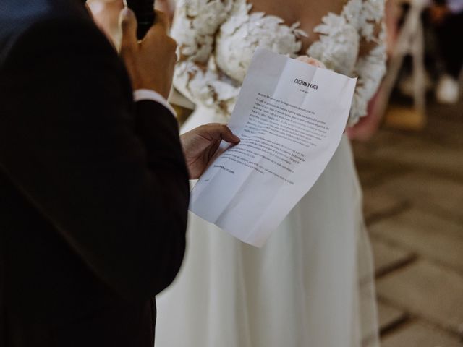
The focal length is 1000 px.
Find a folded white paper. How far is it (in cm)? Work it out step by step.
Location: (274, 145)
Opposite edges: (226, 230), (317, 69)
Span in pixels = sqrt((317 - 226)^2 + (230 - 69)^2) = 185 px
Physical span ≈ 28.5 cm
Distance from the camera = focal length * physical span / span in pixels = 1000 * 28.5 / 185 = 154.1 cm
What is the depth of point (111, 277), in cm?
125.1
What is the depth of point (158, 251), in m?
1.253
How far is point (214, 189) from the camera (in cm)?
154.1
